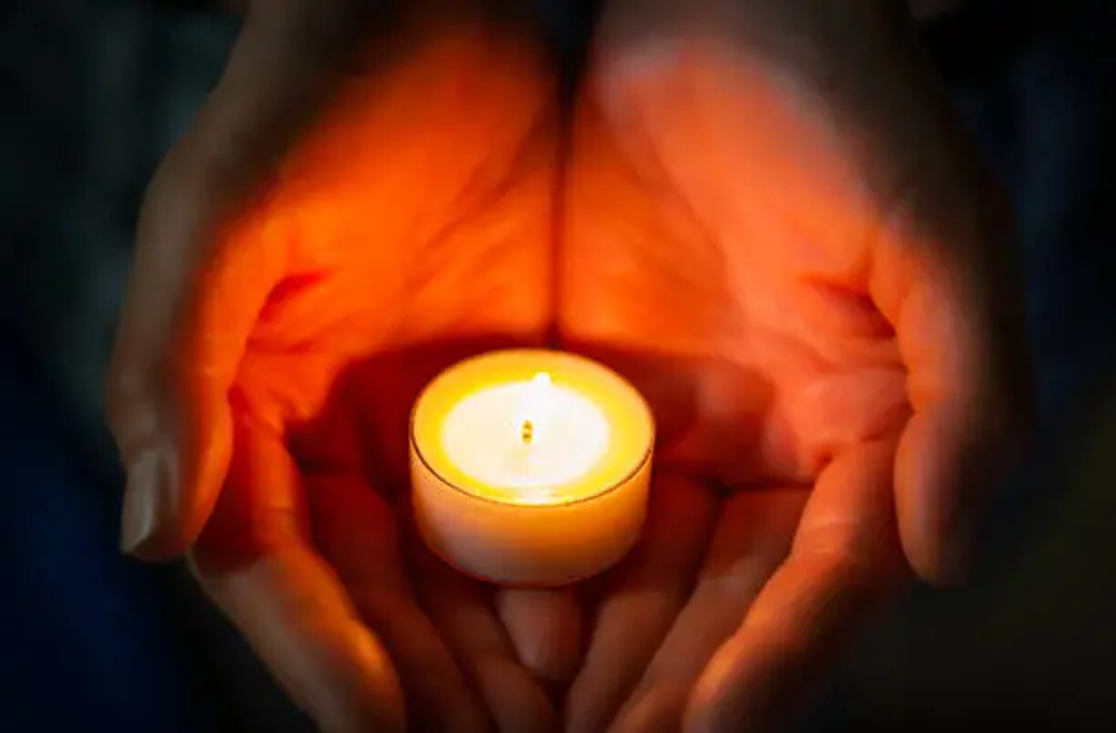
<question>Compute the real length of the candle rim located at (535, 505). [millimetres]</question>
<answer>about 39 millimetres</answer>
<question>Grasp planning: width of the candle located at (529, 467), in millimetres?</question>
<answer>about 38 millimetres</answer>
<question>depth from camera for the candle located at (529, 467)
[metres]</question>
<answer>about 0.335 metres</answer>
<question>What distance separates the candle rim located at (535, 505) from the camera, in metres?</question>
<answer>about 0.317 metres</answer>
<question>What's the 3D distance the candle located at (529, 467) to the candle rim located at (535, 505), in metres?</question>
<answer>about 0.019 metres</answer>
